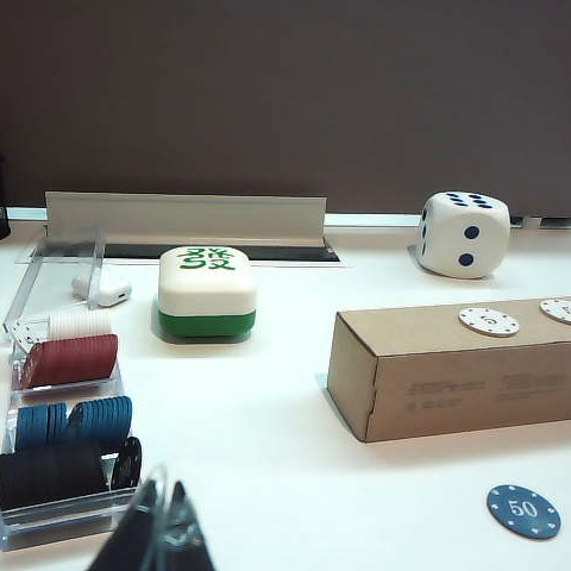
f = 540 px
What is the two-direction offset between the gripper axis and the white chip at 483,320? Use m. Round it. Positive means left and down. -0.19, 0.13
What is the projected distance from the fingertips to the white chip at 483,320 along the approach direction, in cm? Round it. 26
